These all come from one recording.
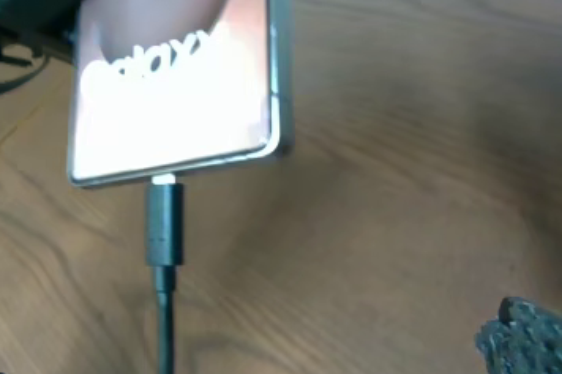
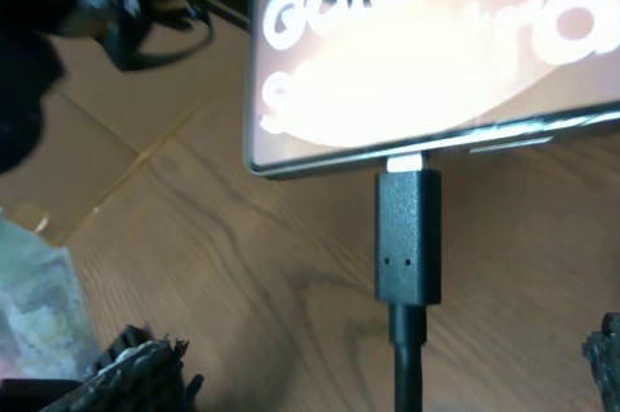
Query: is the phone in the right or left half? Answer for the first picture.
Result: left
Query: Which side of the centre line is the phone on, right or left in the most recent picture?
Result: right
